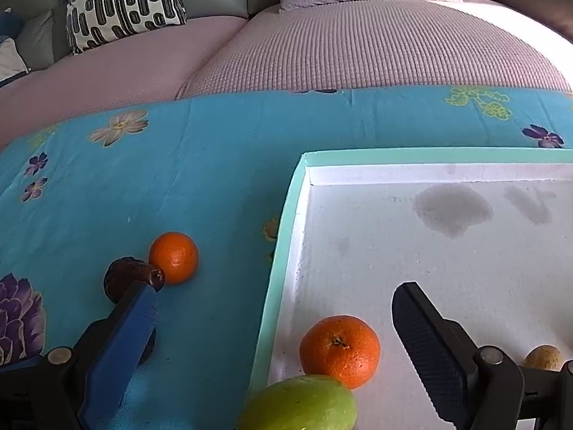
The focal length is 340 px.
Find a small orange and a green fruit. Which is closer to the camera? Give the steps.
Small orange: at (173, 252), depth ≈ 21.6 cm
Green fruit: at (299, 420), depth ≈ 10.6 cm
Compare the depths: 10.6 < 21.6
Closer: green fruit
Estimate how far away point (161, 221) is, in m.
0.275
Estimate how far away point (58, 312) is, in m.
0.219
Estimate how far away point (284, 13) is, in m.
0.666
